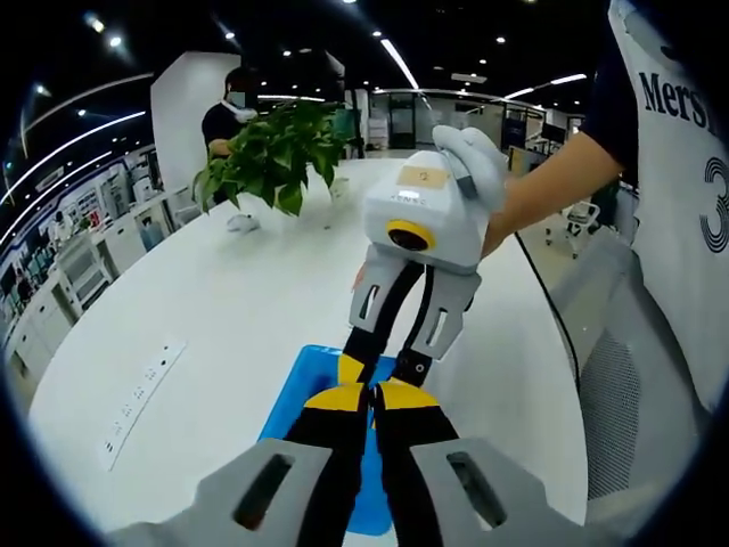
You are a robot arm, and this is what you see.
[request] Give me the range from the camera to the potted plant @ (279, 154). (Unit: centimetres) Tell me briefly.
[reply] About 42.0 cm.
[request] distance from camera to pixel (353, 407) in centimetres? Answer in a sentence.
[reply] The camera is 8.6 cm from pixel (353, 407).
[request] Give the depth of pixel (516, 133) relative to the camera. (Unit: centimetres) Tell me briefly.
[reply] Looks like 440.3 cm.
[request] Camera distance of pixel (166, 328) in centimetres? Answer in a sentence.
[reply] It's roughly 32.1 cm from the lens.
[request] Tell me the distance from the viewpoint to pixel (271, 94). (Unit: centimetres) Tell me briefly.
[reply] About 373.4 cm.
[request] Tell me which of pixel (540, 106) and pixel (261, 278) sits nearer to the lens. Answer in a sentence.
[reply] Pretty sure it's pixel (261, 278).
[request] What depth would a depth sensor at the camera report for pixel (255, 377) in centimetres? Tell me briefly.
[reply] About 26.1 cm.
